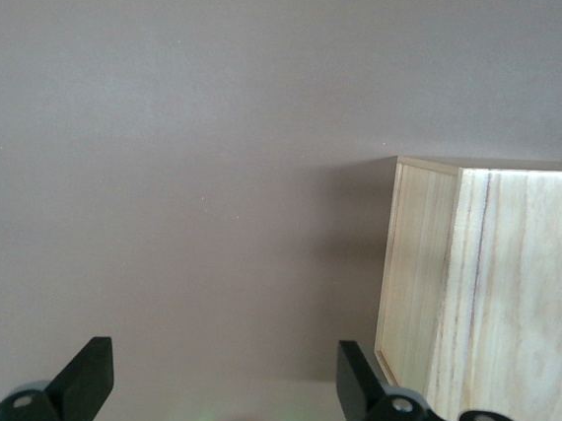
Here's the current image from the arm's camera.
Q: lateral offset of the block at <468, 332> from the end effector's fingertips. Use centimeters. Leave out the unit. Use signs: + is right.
26.1
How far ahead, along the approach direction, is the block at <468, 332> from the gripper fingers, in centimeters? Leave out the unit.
26.3
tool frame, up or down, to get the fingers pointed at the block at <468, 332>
down
